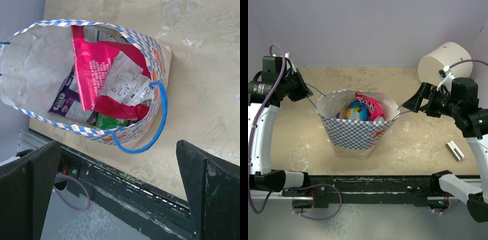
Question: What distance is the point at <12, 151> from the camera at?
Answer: Its depth is about 84.4 cm.

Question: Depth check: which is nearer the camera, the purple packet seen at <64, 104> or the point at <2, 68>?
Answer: The point at <2, 68> is closest.

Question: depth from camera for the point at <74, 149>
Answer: Close to 67.0 cm.

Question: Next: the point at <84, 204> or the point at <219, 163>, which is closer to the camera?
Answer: Pretty sure it's the point at <219, 163>.

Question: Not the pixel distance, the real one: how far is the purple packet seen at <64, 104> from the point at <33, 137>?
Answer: roughly 43.3 cm

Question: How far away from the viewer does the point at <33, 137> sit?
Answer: 80.7 cm from the camera.

